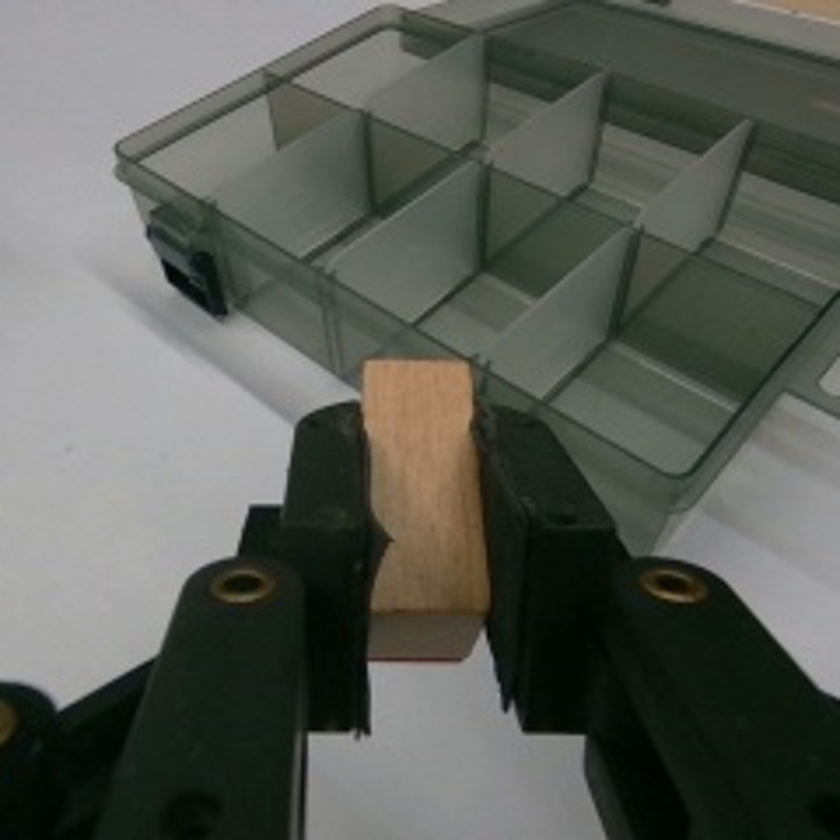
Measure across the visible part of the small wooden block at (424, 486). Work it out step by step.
Physical size ≈ 3.4 cm
Edges: (421, 360), (430, 658)
Apparent size = √((430 − 421)² + (658 − 360)²) = 298 px
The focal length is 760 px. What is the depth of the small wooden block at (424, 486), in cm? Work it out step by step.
Depth = focal length × physical size / apparent size = 760 × 3.4 / 298 = 8.7 cm
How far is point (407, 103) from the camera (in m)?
0.254
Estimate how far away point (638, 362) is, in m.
0.214
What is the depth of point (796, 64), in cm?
30.9
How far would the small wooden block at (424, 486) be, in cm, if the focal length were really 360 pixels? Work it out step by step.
Depth = focal length × physical size / apparent size = 360 × 3.4 / 298 = 4.1 cm
